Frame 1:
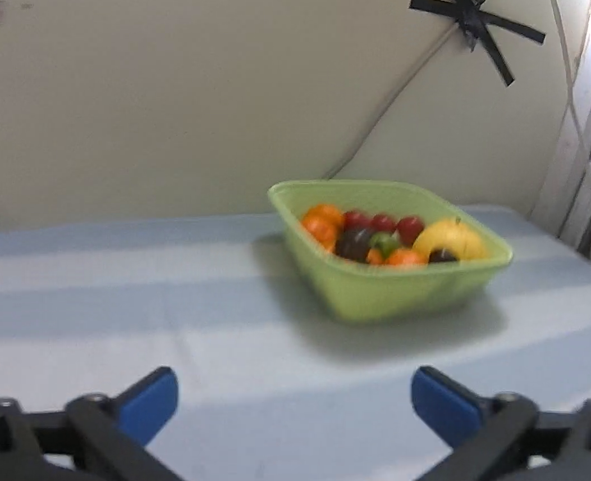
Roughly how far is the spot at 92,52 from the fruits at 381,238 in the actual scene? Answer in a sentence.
Measured point to point, the spot at 92,52 and the fruits at 381,238 are 30.3 cm apart.

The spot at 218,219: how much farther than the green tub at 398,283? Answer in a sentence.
Depth-wise, the spot at 218,219 exceeds the green tub at 398,283 by 16.2 cm.

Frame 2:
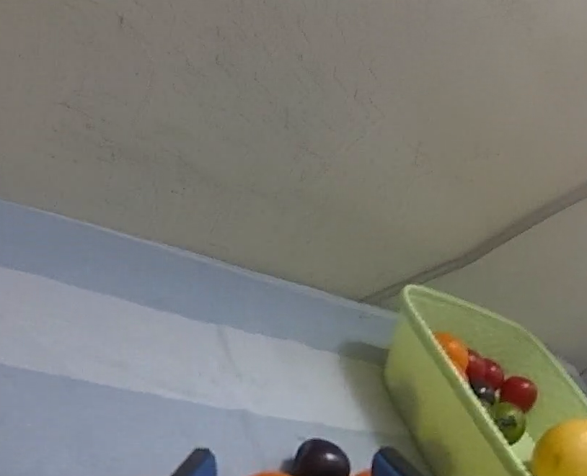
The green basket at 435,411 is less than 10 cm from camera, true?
Nope.

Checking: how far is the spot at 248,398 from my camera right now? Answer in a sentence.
The spot at 248,398 appears at a camera distance of 23.0 cm.

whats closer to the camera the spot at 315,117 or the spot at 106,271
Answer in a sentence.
Of the spot at 315,117 and the spot at 106,271, the one in front from the camera's view is the spot at 106,271.

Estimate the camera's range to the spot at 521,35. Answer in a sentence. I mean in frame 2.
From where the picture was taken, the spot at 521,35 is about 29.4 cm away.

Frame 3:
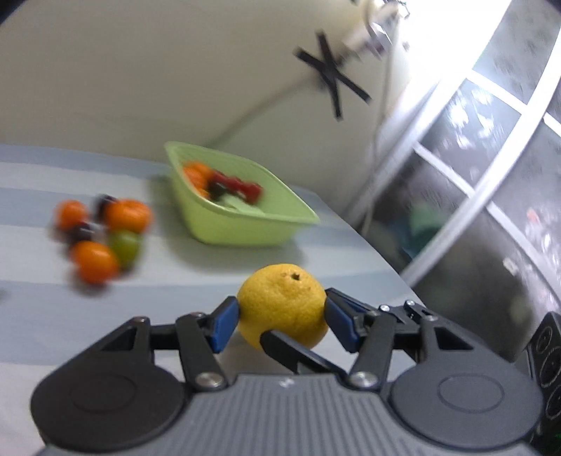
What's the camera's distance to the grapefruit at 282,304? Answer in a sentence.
Measured from the camera, the grapefruit at 282,304 is 12.7 cm away.

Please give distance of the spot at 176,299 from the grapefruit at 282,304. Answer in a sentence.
The spot at 176,299 and the grapefruit at 282,304 are 9.7 cm apart.

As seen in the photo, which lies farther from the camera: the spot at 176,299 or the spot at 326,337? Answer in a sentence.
Looking at the spot at 176,299 and the spot at 326,337, the one further back is the spot at 326,337.

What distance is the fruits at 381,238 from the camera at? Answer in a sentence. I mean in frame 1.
The estimated depth of the fruits at 381,238 from the camera is 34.7 cm.

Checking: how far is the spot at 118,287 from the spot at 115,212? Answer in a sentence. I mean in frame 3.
From the spot at 118,287 to the spot at 115,212 it is 6.0 cm.

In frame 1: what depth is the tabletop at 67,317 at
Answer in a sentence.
The range from the camera to the tabletop at 67,317 is 25.2 cm.

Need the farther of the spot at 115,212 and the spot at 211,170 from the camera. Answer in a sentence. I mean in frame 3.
Comparing the spot at 115,212 with the spot at 211,170, the object at greater depth is the spot at 211,170.

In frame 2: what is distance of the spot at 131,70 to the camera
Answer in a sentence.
The spot at 131,70 sits 24.5 cm from the camera.

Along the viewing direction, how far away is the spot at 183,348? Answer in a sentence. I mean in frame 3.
Seen from the camera, the spot at 183,348 lies at a depth of 7.3 cm.

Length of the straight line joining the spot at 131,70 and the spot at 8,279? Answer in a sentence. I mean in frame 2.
Going straight from the spot at 131,70 to the spot at 8,279 covers 11.4 cm.

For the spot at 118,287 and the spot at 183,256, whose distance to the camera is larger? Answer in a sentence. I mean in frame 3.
Comparing how far the spot at 118,287 and the spot at 183,256 are from the camera, the farther is the spot at 183,256.

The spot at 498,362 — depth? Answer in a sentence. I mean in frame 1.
The camera is separated from the spot at 498,362 by 26.5 cm.

